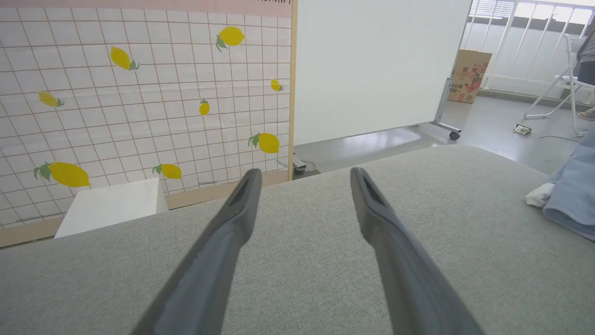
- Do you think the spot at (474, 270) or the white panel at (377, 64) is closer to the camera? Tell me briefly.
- Closer: the spot at (474, 270)
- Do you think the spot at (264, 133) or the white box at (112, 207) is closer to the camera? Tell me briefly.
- Closer: the white box at (112, 207)
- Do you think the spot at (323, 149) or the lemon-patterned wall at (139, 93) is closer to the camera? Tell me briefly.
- Closer: the lemon-patterned wall at (139, 93)
